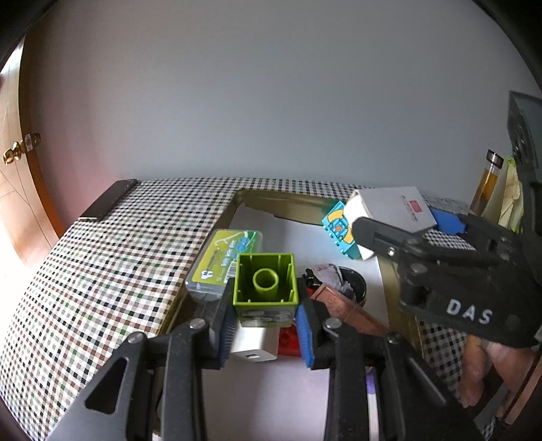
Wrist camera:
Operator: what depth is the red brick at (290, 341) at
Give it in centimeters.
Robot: 14.3
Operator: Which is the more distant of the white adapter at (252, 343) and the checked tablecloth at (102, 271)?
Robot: checked tablecloth
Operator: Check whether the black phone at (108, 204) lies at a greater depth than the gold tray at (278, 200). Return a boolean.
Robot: true
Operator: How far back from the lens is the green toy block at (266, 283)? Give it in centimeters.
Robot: 10.9
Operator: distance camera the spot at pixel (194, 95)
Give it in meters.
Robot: 0.333
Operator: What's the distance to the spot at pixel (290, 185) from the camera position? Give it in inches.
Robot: 16.1
